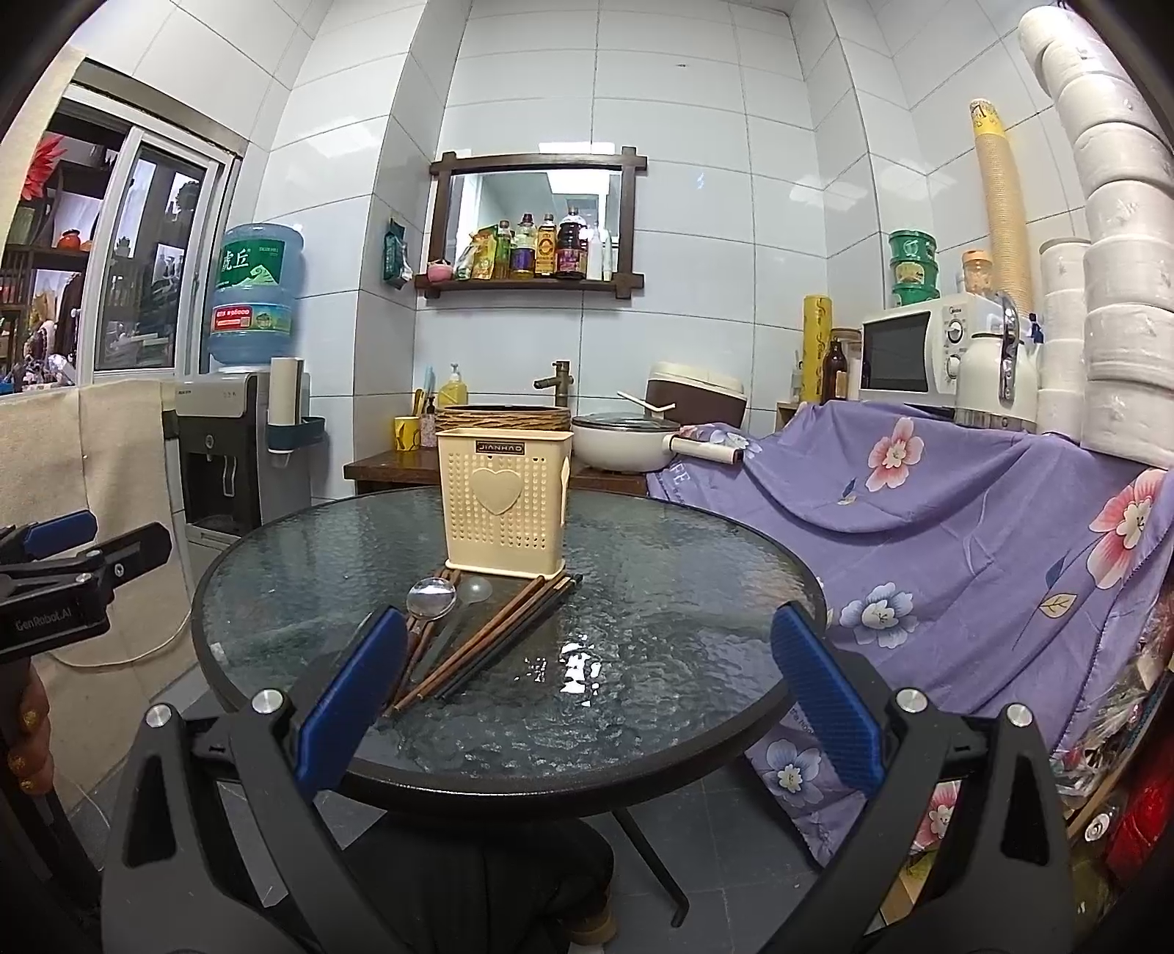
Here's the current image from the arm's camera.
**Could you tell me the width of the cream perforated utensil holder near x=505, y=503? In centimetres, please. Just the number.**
14

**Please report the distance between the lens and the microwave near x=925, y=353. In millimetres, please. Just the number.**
758

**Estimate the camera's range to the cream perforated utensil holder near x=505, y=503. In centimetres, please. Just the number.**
48

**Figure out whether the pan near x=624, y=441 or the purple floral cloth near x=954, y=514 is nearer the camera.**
purple floral cloth

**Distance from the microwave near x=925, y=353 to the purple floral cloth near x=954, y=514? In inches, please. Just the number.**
16

